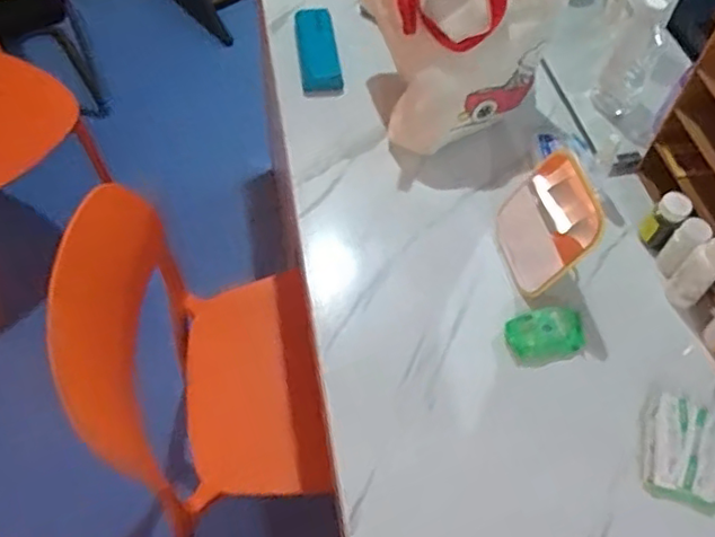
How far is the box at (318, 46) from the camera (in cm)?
102.1
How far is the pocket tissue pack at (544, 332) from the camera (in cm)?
75.4
